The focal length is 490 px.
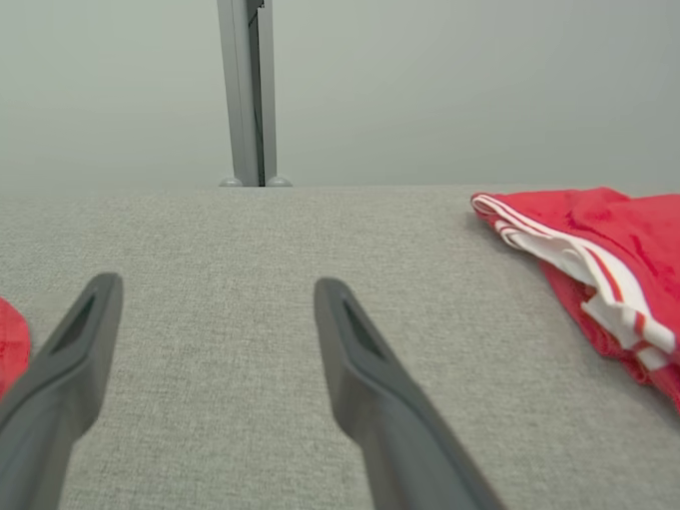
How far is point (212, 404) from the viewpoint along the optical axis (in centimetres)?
20.5

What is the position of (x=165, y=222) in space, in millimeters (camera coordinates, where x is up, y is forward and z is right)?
(26, 352, -130)

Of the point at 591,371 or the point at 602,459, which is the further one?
the point at 591,371

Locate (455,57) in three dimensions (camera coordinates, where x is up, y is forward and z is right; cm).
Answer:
(24.0, 64.4, 13.5)

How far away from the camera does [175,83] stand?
64.3 cm

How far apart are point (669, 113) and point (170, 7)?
62.7 cm

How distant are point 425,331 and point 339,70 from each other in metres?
0.480

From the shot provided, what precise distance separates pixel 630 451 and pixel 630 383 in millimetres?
38

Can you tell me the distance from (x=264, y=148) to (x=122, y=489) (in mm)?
608

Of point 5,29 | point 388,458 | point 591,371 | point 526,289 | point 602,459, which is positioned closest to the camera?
point 388,458

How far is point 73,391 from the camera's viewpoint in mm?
73

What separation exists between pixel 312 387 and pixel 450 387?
0.059 meters

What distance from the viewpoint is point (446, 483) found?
68 mm

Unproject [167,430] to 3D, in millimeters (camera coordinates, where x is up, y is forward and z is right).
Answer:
(-73, 193, -71)

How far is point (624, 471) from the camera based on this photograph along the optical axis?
202 mm

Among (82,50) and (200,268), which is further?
(82,50)

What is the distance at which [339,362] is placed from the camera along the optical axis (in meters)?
0.090

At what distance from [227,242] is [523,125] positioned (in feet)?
1.646

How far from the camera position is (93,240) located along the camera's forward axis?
321 mm

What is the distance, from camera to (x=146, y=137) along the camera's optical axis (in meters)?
0.681

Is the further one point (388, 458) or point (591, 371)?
point (591, 371)

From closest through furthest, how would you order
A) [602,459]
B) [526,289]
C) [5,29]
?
[602,459] < [526,289] < [5,29]

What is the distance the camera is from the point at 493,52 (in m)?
0.643
